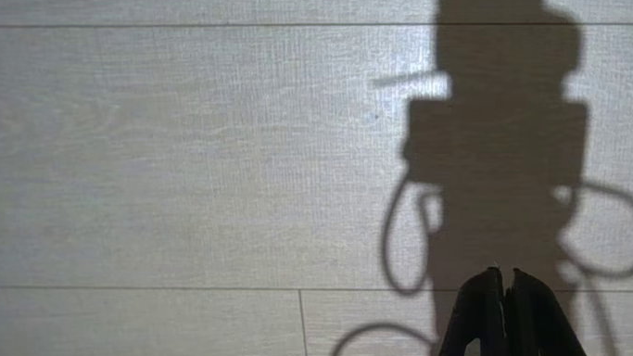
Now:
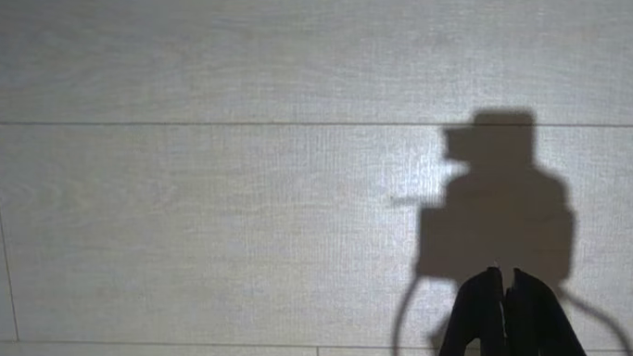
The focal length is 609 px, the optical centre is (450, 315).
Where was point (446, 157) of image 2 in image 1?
[439, 66]
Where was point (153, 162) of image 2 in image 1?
[88, 76]
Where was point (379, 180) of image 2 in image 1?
[361, 95]
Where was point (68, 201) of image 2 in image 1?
out of view
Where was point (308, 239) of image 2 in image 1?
[280, 168]
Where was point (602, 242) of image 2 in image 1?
[626, 168]
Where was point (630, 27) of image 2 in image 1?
out of view
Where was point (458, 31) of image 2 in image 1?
out of view
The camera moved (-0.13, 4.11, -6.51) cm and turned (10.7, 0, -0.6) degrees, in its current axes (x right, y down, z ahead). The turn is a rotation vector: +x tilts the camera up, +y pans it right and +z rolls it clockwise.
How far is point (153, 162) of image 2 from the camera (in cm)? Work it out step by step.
Match in image 1: (88, 76)
Lens distortion: small
Corrected for the turn = (88, 76) rotated by (-10.7, 0, 0.6) degrees = (109, 196)
Disparity in x = 109 - 153 = -44 px
Pixels from centre = 109 - 450 = -341 px
Depth = (focal length * move right - pixels from centre * move ahead) / disparity = (609 * (-0.13) - (-341) * (-6.51)) / (-44) = (-79.17 - 2219.91) / (-44) = -2299.08 / (-44) = 52.3 cm
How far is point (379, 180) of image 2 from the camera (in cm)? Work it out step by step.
Match in image 1: (361, 95)
Lens distortion: small
Corrected for the turn = (361, 95) rotated by (-10.7, 0, 0.6) degrees = (367, 216)
Disparity in y = 216 - 180 = 36 px
Pixels from centre = 216 - 315 = -99 px
Depth = (focal length * move down - pixels from centre * move ahead) / disparity = (609 * 4.11 - (-99) * (-6.51)) / 36 = (2502.99 - 644.49) / 36 = 1858.5 / 36 = 51.6 cm
